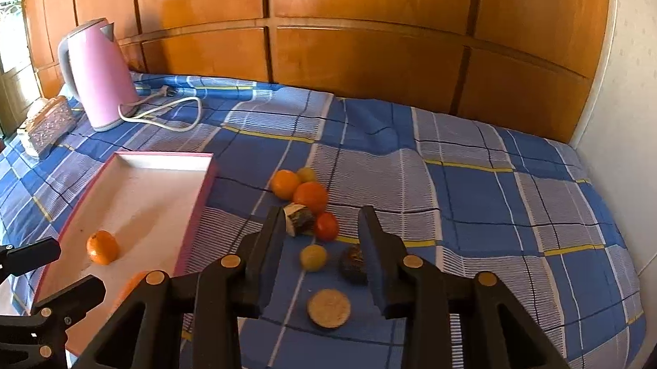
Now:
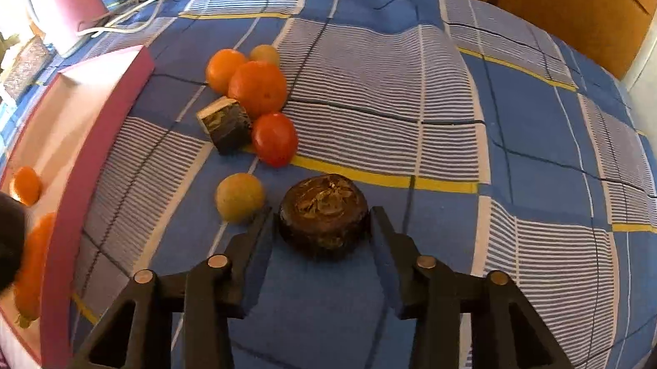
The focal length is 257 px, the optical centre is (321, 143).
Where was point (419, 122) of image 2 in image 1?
[402, 213]
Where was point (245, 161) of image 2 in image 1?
[307, 239]
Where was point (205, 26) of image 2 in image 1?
[247, 141]
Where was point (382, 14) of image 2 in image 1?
[375, 140]
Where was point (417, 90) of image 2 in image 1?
[400, 193]
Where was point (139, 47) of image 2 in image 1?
[207, 154]
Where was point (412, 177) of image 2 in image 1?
hidden
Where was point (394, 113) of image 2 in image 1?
[388, 209]
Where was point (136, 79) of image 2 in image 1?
[209, 180]
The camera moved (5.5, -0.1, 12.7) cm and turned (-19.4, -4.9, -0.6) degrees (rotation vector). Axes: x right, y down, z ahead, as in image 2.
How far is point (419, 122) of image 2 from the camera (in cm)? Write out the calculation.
In image 1: (402, 213)
Lens distortion: small
With the camera's turn undone = (402, 213) rotated by (19.4, 4.9, 0.6) degrees = (424, 126)
Shift in x = 424 - 419 = 5 px, too small to triangulate
Estimated depth: about 15.9 cm
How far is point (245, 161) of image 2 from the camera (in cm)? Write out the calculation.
In image 1: (307, 239)
Lens distortion: small
With the camera's turn undone = (307, 239) rotated by (19.4, 4.9, 0.6) degrees = (329, 148)
Shift in x = 329 - 245 = 84 px
Pixels from centre = 329 - 321 = 8 px
Depth = (focal length * move right - pixels from centre * move ahead) / shift = (257 * 5.5 - 8 * 12.7) / 84 = (1413.5 - 101.6) / 84 = 1311.9 / 84 = 15.6 cm
